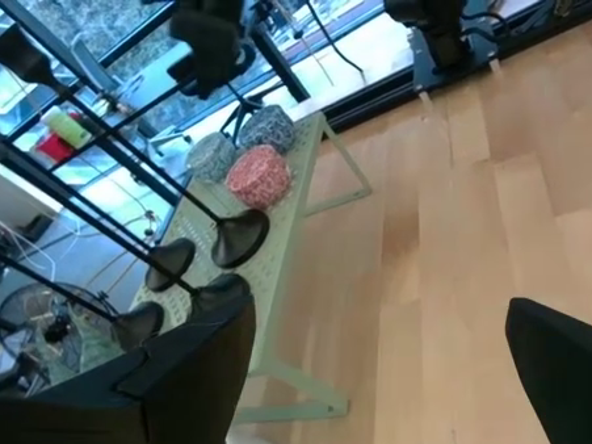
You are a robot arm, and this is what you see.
Q: Checking alignment with the black candle stick holder seen at (x=244, y=229): does the arm go left or right?
A: left
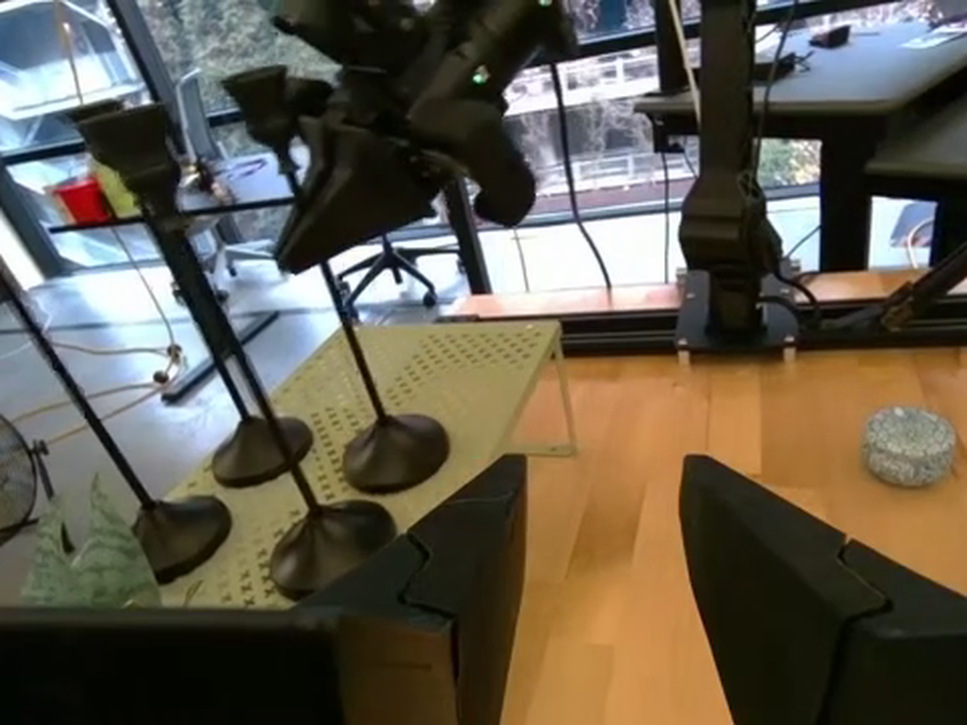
Q: Checking alignment with the black candle stick holder seen at (x=341, y=532): does the arm go left or right?
A: left
